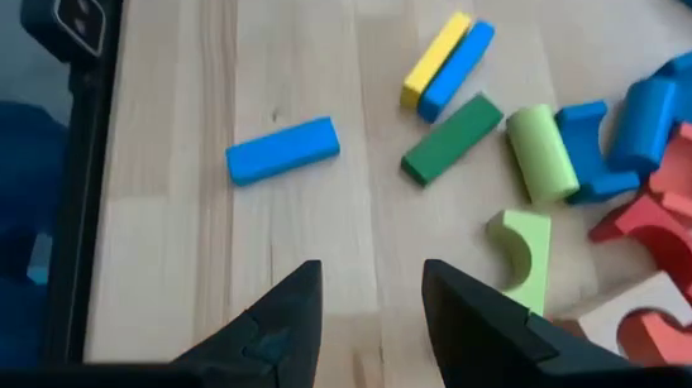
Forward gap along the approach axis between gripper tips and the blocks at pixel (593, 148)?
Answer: Moving straight along its axis, the tool tip reaches the level of the blocks at pixel (593, 148) after 17 centimetres.
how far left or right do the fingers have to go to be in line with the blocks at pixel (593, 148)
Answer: The sideways correction needed to align the end effector with the blocks at pixel (593, 148) is 16 centimetres right.
